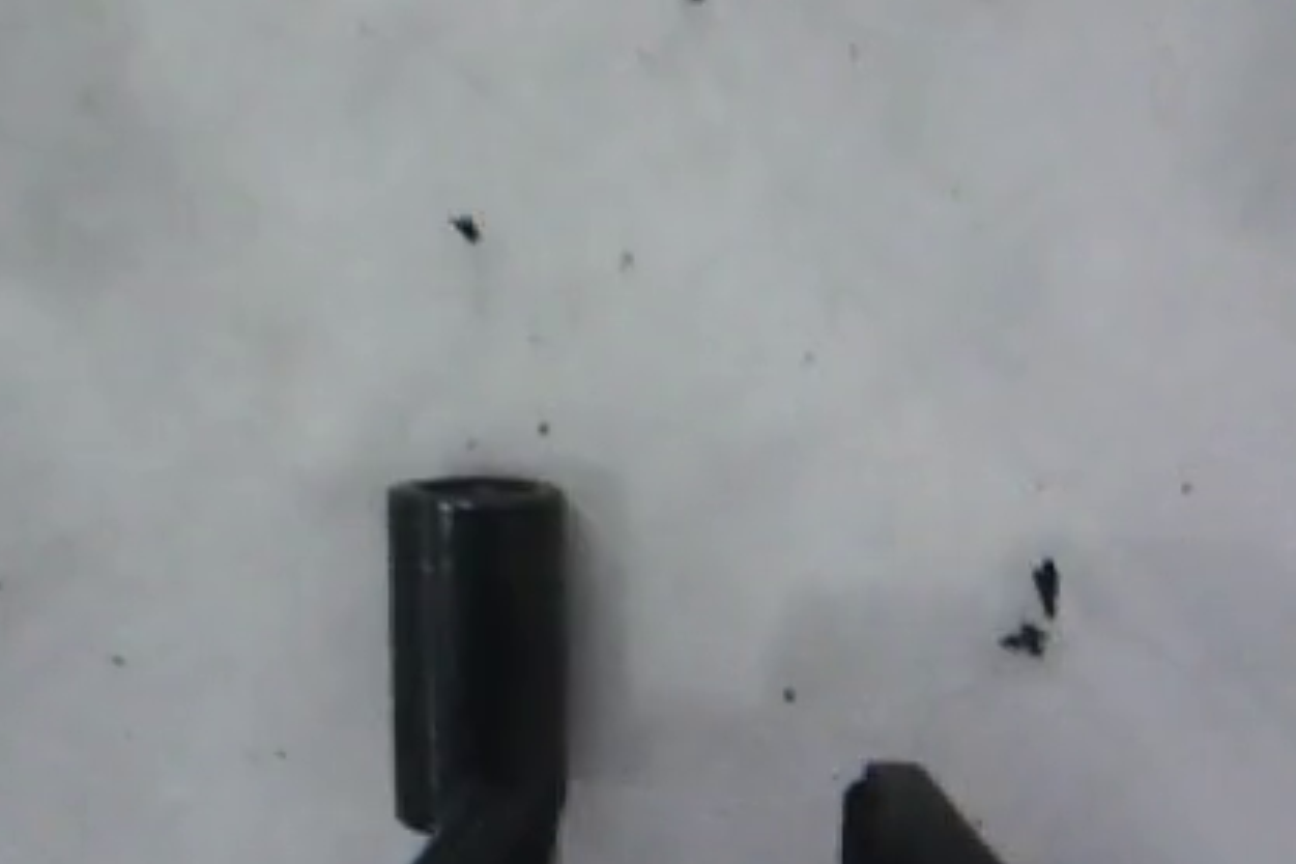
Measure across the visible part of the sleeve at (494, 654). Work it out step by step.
Physical size ≈ 1.8 cm
Edges: (393, 654), (567, 654)
Size in pixels = 567 - 393 = 174 px
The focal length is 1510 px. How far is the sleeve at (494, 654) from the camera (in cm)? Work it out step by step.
Distance = focal length · physical size / size in pixels = 1510 · 1.8 / 174 = 15.6 cm
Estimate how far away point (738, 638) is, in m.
0.159
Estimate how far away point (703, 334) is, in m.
0.155
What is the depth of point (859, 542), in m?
0.157
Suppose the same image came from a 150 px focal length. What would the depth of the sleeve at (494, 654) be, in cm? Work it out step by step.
Distance = focal length · physical size / size in pixels = 150 · 1.8 / 174 = 1.6 cm
